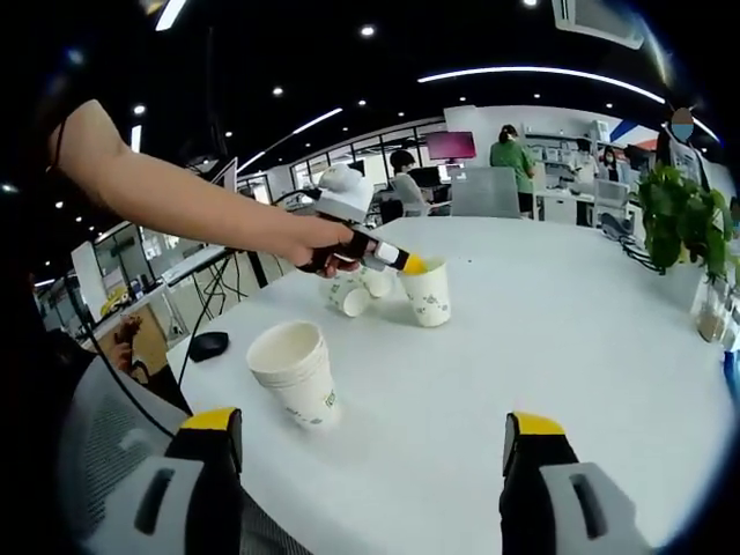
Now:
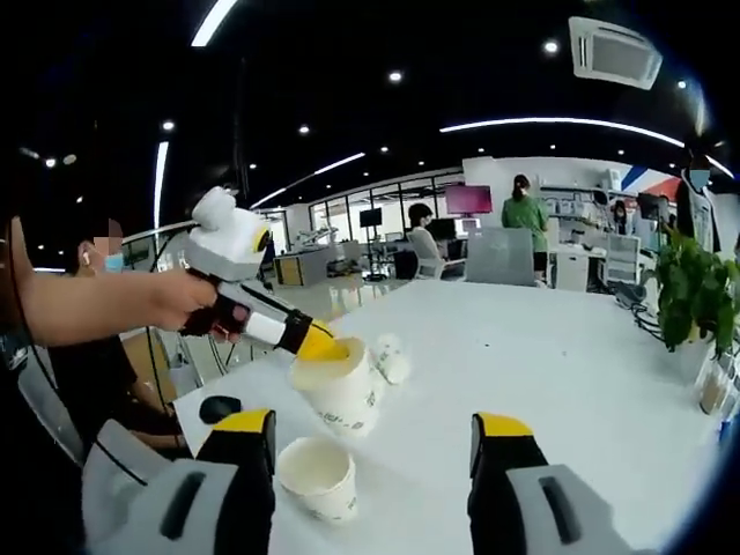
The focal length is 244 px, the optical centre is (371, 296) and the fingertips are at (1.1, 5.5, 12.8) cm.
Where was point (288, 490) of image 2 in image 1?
[261, 376]
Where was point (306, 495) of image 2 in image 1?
[280, 379]
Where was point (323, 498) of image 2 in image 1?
[298, 389]
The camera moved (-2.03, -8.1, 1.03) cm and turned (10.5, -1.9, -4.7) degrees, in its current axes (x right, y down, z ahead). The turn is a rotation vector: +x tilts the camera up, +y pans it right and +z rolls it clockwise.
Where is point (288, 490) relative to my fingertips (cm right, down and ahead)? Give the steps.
Same point in image 1: (261, 376)
Lens distortion: too large to triangulate
Estimated depth ≈ 15.4 cm
Right of the camera ≈ -7.3 cm
Down from the camera ≈ 17.1 cm
From the fingertips = (right, down, depth) − fingertips = (-7.3, 17.1, 15.4) − (1.1, 5.5, 12.8) = (-8.4, 11.6, 2.6) cm
Would the fingertips close on that exact spot? no
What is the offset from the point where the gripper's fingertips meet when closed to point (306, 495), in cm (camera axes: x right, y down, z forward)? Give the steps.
Same point in image 1: (280, 379)
Lens distortion: too large to triangulate
Estimated depth ≈ 14.8 cm
Right of the camera ≈ -5.4 cm
Down from the camera ≈ 16.7 cm
From the fingertips = (right, down, depth) − fingertips = (-5.4, 16.7, 14.8) − (1.1, 5.5, 12.8) = (-6.5, 11.2, 2.0) cm
Would the fingertips close on that exact spot? no
